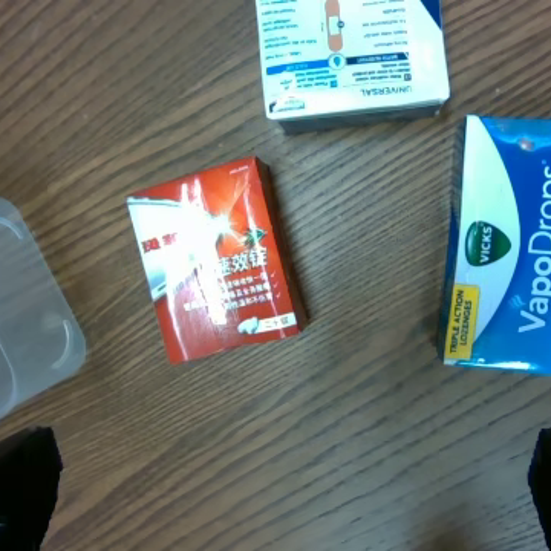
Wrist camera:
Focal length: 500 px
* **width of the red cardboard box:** 7.1 cm.
